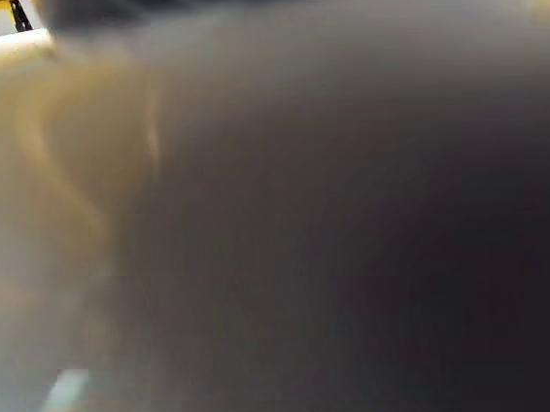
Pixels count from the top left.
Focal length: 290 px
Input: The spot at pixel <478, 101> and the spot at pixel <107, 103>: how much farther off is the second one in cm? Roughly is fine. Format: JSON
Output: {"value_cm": 5}
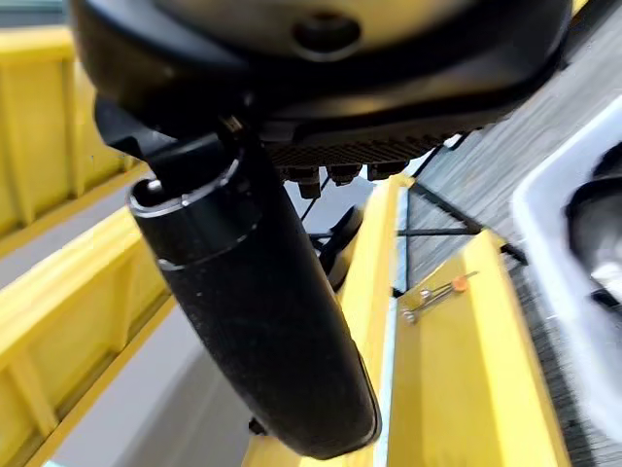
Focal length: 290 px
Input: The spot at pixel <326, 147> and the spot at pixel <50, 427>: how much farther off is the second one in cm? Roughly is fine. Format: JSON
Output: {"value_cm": 27}
